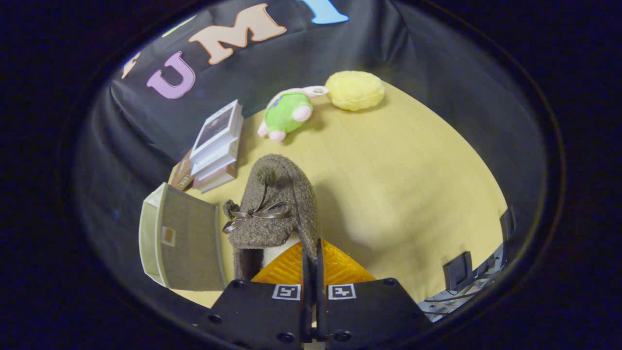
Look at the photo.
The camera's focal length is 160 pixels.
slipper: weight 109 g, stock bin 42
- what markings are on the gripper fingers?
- Each side has a small white tag with a black square-pattern marker on it.
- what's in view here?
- A grey-brown slipper with a bow, a green and pink plush toy, a fluffy yellow object, a beige fabric bin, some white box-like items and colored letters on dark cloth, with the gripper in front.
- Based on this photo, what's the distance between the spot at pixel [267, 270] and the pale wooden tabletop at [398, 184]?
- 29.0 cm.
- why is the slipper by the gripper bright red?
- It isn't red, it's a grey-brown slipper.
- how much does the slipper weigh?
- The slipper weighs 109 g.
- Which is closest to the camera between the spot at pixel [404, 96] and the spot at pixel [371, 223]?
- The spot at pixel [371, 223].
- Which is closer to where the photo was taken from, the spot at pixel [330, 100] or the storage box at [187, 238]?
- The storage box at [187, 238].
